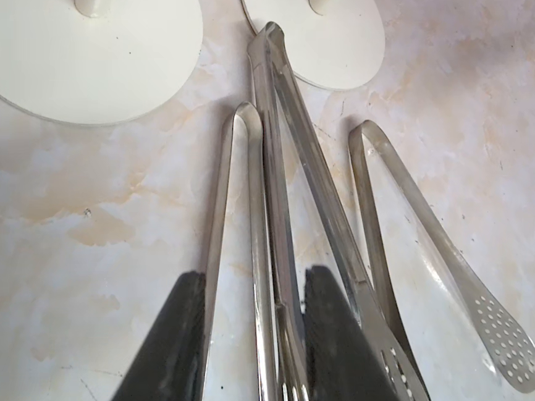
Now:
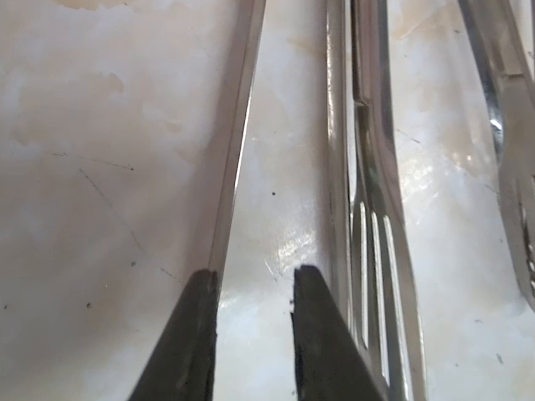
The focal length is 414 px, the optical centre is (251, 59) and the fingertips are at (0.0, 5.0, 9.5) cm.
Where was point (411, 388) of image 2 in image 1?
out of view
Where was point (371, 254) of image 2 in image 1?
out of view
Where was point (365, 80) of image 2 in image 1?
[281, 289]
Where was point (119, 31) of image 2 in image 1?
[119, 262]
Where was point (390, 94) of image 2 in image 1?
[294, 300]
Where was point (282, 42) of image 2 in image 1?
[225, 266]
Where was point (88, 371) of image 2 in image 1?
out of view
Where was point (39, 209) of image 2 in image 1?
out of view
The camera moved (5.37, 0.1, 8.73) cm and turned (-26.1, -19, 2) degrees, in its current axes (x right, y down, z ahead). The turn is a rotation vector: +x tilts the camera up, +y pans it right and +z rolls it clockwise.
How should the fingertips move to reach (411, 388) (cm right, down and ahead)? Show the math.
Same point in image 1: out of view, so can't triangulate
Estimated depth: about 14.0 cm
Right of the camera: about 5.4 cm
Down from the camera: about 10.4 cm
From the fingertips = (right, down, depth) - fingertips = (5.4, 10.4, 14.0) - (0.0, 5.0, 9.5) = (5.4, 5.4, 4.5) cm
Between the fingers? no
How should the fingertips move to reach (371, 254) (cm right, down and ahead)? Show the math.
Same point in image 1: out of view, so can't triangulate
Estimated depth: about 13.8 cm
Right of the camera: about 4.0 cm
Down from the camera: about 6.1 cm
From the fingertips = (right, down, depth) - fingertips = (4.0, 6.1, 13.8) - (0.0, 5.0, 9.5) = (4.0, 1.1, 4.3) cm
Between the fingers? no
